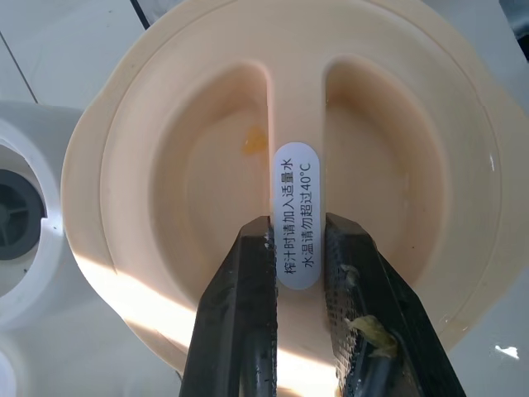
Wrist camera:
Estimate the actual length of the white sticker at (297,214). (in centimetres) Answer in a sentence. Measured along its longest side, the white sticker at (297,214) is about 4.0 cm.
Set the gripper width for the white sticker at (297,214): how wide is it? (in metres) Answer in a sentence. From the image, the width of the white sticker at (297,214) is estimated at 0.012 m.
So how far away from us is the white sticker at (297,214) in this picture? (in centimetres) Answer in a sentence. Looking through the camera, the white sticker at (297,214) is about 8.7 cm away.
